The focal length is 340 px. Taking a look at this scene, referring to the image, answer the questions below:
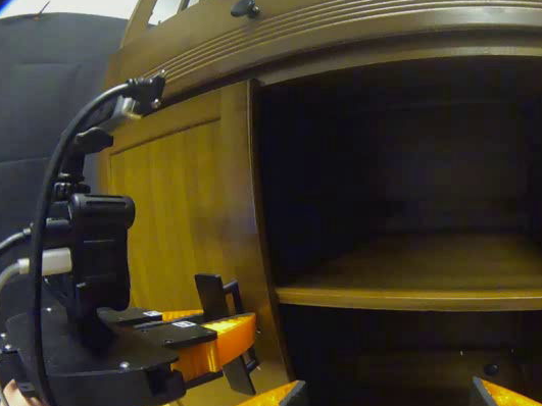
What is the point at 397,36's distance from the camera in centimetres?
8.6

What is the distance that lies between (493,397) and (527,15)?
0.149m

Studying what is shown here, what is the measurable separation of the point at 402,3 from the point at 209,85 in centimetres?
8.2

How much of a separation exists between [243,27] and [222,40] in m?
0.011

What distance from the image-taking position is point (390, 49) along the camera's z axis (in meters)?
0.091

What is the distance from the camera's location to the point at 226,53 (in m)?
0.119

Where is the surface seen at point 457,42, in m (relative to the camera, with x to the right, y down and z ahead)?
(0.051, -0.060, 0.079)

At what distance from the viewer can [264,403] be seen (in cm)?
10.3

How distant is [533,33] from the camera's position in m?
0.064

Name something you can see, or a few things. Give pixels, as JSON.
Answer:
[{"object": "shelf", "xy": [431, 284]}]

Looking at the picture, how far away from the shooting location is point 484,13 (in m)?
0.068

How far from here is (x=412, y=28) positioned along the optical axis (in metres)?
0.082

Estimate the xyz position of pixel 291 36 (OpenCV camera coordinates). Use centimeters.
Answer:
(0.1, -6.7, 10.3)

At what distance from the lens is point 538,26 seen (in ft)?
0.196
